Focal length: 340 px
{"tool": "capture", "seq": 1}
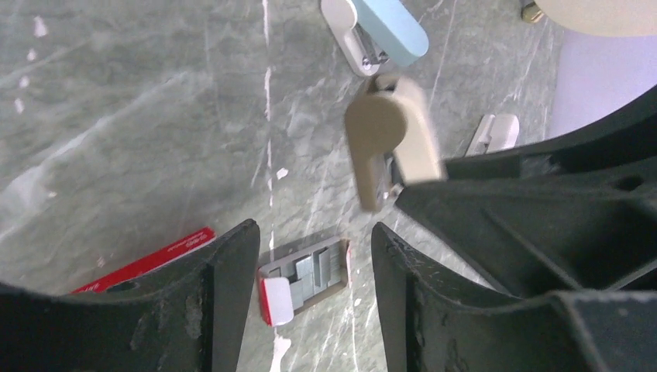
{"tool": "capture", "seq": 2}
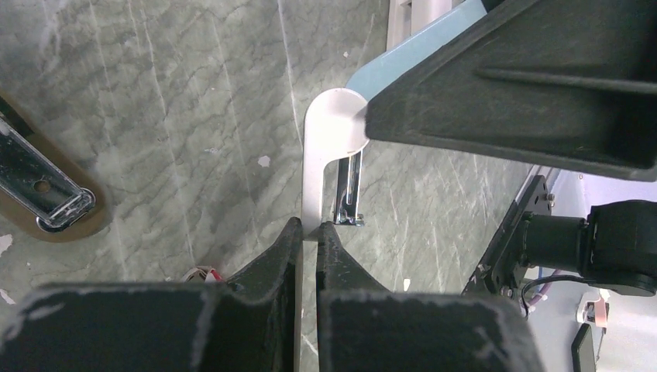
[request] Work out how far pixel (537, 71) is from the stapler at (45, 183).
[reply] 0.159 metres
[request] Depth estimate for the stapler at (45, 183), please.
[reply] 0.111 metres
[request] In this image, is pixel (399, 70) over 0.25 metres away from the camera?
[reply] nope
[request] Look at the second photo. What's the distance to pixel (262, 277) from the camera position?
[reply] 0.084 metres
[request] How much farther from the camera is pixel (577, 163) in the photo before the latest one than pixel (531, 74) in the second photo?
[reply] 0.053 metres
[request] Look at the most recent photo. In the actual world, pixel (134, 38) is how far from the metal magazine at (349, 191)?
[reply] 0.114 metres
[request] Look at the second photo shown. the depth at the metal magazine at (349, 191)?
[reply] 0.138 metres
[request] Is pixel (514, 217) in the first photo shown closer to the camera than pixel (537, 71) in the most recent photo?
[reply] nope
